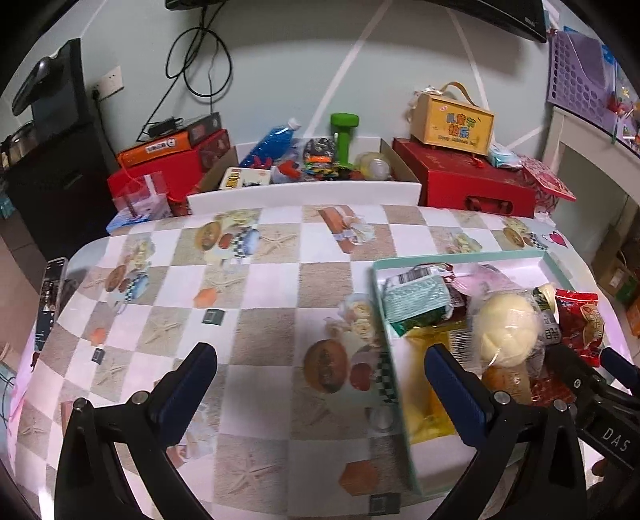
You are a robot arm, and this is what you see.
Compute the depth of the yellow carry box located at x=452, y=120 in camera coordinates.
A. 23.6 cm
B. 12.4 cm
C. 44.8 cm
C
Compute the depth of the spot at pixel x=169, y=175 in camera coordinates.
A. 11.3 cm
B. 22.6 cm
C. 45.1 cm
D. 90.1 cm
C
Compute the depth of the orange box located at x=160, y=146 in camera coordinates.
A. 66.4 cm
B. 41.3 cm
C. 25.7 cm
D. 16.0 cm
B
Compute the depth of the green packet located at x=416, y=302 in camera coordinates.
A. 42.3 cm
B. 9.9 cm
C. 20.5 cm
C
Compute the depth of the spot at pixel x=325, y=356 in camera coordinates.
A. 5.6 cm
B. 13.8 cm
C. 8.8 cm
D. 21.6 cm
D
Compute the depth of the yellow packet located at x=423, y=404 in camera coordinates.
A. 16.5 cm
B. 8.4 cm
A
